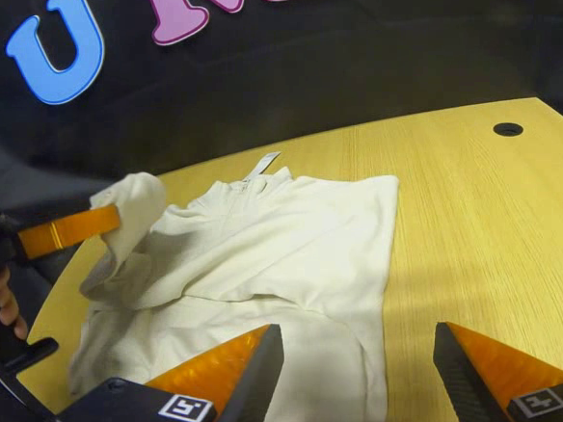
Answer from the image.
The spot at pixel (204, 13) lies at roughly 41.8 cm from the camera.
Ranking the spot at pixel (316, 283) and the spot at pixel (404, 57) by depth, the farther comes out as the spot at pixel (404, 57).
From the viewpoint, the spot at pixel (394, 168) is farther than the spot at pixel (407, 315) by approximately 19.9 cm.
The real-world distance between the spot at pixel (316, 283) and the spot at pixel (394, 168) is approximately 25.7 cm.
